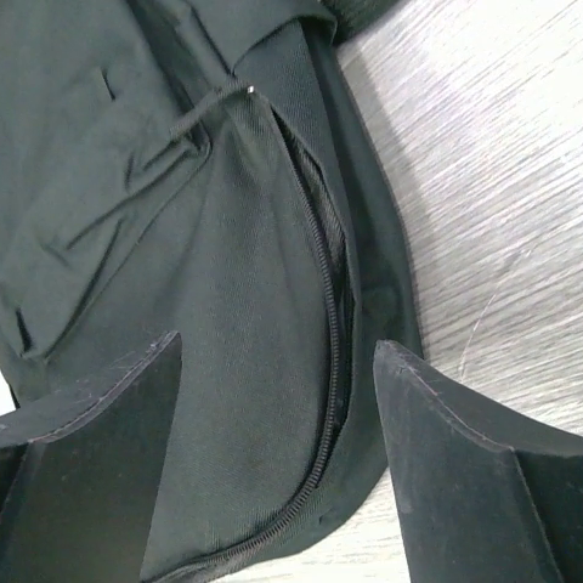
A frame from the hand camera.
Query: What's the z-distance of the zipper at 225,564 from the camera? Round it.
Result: around 21cm
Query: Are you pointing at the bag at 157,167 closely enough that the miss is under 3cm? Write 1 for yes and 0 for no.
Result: 0
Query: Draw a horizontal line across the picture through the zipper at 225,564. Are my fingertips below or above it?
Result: above
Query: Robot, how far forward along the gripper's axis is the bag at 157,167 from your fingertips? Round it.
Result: around 13cm
